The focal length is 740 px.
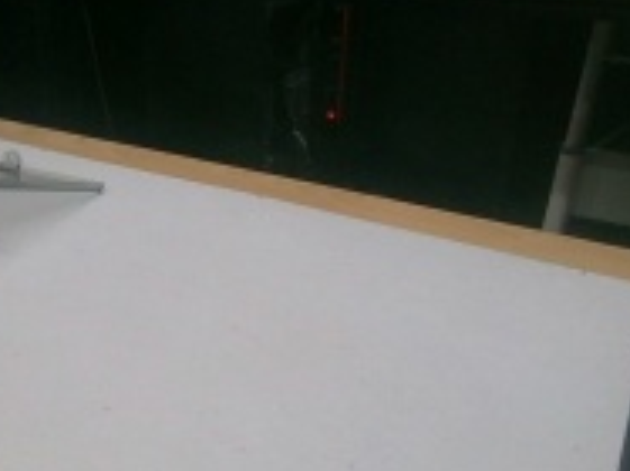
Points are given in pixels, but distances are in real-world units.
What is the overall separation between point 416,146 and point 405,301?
174.2cm

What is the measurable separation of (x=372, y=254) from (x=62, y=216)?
0.19 metres

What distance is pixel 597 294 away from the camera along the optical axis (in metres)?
0.40

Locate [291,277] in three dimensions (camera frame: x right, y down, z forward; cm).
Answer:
(-1.3, 2.2, 38.8)

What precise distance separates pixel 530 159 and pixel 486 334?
1679mm

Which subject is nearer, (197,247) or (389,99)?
(197,247)

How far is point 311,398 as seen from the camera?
0.944 ft

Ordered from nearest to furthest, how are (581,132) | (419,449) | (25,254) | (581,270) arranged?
(419,449), (25,254), (581,270), (581,132)

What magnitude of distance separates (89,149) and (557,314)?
0.41 metres

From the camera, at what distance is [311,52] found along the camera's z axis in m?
1.94

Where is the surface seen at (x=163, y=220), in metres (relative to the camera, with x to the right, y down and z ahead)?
(-0.094, -0.010, 0.450)

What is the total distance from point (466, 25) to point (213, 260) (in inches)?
66.57

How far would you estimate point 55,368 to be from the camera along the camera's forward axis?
28.9 cm

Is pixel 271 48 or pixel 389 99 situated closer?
pixel 271 48

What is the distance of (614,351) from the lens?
0.35 metres

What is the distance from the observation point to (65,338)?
311mm

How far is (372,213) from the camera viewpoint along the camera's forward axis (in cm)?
51.1

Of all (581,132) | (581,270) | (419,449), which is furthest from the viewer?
(581,132)

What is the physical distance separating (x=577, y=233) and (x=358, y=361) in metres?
1.59

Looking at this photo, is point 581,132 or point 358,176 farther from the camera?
point 358,176

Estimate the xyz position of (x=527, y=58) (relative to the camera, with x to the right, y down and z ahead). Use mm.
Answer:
(490, -416, 1911)

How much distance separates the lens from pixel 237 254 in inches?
16.16

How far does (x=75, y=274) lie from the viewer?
0.37 metres
